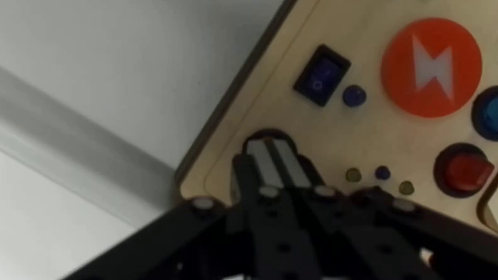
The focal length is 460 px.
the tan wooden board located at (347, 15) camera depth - 0.181 m
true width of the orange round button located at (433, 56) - 0.039 m
